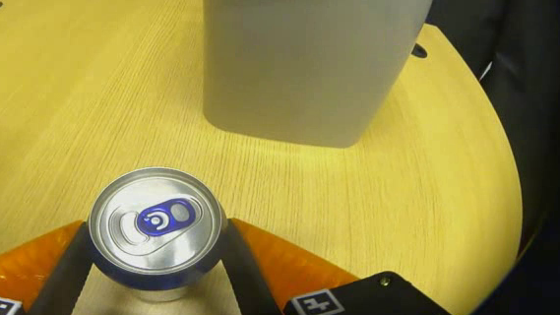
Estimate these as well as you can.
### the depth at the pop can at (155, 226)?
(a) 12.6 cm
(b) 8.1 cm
(a) 12.6 cm

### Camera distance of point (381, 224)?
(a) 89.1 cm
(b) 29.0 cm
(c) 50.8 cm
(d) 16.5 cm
(b) 29.0 cm

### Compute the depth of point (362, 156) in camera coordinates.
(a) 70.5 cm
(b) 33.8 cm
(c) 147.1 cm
(b) 33.8 cm

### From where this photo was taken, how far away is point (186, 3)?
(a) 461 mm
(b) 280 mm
(a) 461 mm

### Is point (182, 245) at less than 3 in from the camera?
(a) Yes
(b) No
(b) No

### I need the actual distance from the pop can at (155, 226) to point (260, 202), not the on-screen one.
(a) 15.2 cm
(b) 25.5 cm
(a) 15.2 cm

